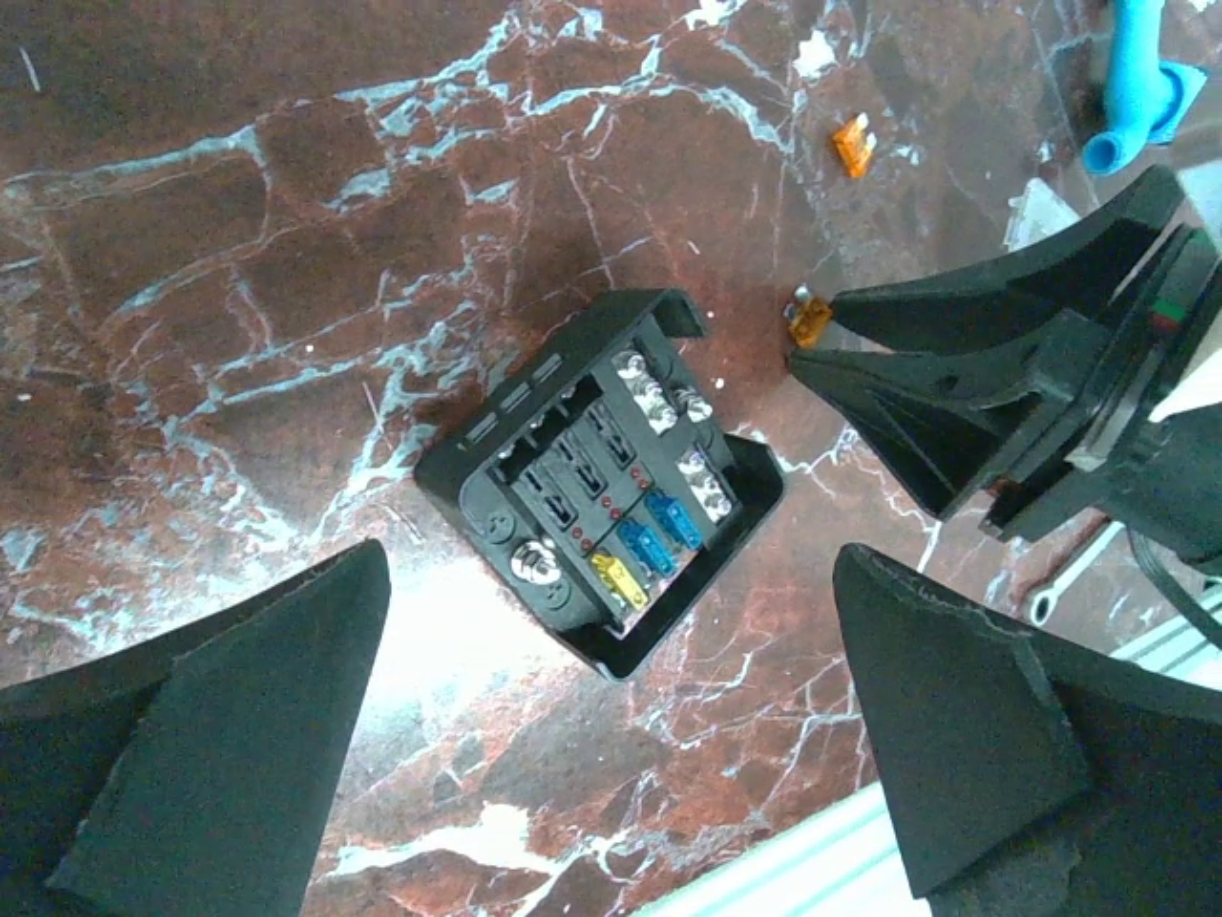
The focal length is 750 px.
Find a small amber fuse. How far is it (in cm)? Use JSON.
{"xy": [854, 142], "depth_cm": 28.0}
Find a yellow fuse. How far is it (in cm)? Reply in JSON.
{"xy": [613, 574], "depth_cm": 21.4}
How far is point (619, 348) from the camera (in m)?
0.209
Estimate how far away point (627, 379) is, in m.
0.213
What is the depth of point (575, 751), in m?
0.258
